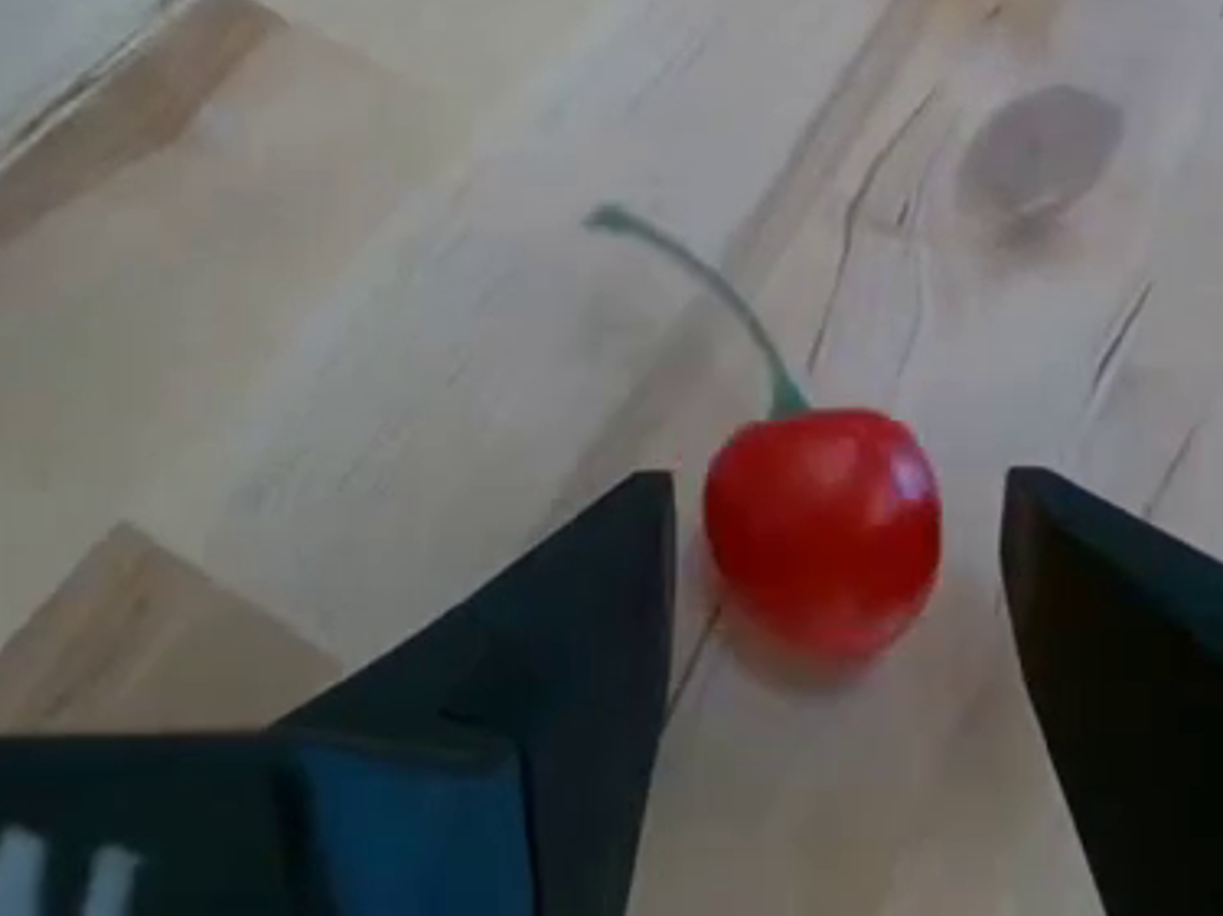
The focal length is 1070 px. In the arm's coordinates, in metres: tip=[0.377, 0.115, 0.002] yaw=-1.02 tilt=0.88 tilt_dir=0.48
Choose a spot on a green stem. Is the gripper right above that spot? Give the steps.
Green stem: at (781, 383)
Going straight down, the gripper lands at: (852, 517)
Offset right in the image ≈ -0.006 m
Offset up in the image ≈ 0.019 m
Image right, in the arm's axes = (cos(yaw), sin(yaw)) = (cos(-1.02), sin(-1.02)) = (0.523, -0.852)
Image up, in the arm's axes = (-sin(yaw), cos(yaw)) = (0.852, 0.523)
Move = offset right · image right + offset up · image up = -0.006 · (0.523, -0.852) + 0.019 · (0.852, 0.523) = (0.013, 0.015) m
Target = tip + move = (0.377, 0.115) + (0.013, 0.015) = (0.390, 0.130) m
Length of the move = √(0.013² + 0.015²) = 0.01985 m
Lined up (within 0.02 m)? 0.01985 < 0.02, so yes
